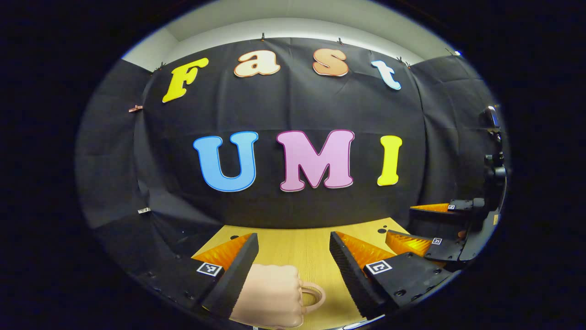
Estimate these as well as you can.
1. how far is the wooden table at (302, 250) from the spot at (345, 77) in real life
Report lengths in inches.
around 39.8 in
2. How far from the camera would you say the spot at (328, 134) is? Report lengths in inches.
around 25.7 in
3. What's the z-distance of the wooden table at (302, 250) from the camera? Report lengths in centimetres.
around 63.3 cm
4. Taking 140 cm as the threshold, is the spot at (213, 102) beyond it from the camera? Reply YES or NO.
NO
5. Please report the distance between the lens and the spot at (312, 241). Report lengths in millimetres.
around 705 mm
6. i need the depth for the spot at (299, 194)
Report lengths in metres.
around 0.737 m
